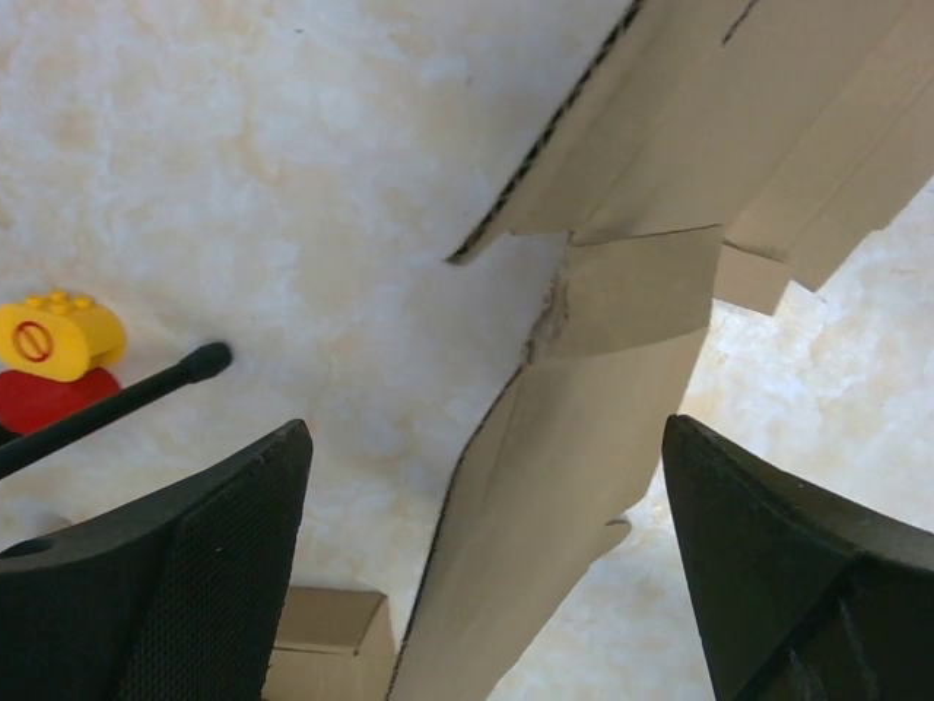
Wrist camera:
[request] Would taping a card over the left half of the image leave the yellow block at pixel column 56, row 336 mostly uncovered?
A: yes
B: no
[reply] B
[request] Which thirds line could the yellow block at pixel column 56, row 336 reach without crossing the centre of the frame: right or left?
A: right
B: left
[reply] B
